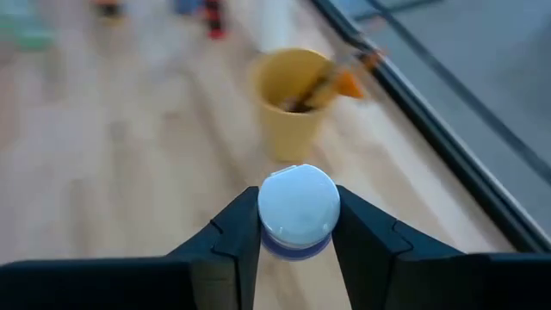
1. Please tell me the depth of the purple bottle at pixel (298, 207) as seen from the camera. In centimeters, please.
9.0 cm.
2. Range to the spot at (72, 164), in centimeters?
31.7 cm.
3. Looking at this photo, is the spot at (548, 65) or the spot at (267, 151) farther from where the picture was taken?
The spot at (548, 65).
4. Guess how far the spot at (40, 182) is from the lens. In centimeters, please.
30.4 cm.
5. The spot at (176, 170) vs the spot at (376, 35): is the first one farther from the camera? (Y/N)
N.
